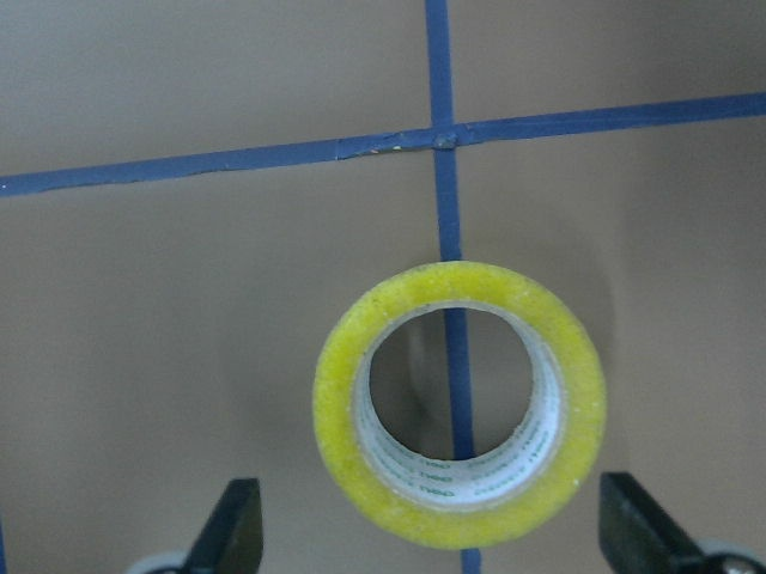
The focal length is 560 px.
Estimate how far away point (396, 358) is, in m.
0.262
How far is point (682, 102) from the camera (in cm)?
24.4
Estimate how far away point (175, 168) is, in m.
0.264
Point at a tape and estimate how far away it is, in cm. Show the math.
Location: (482, 501)
Edge pixels: (314, 404), (605, 404)
Span in the image = 605 - 314 = 291 px
True span ~ 11.1 cm
Depth = focal length * true span / span in the image = 560 * 11.1 / 291 = 21.4 cm
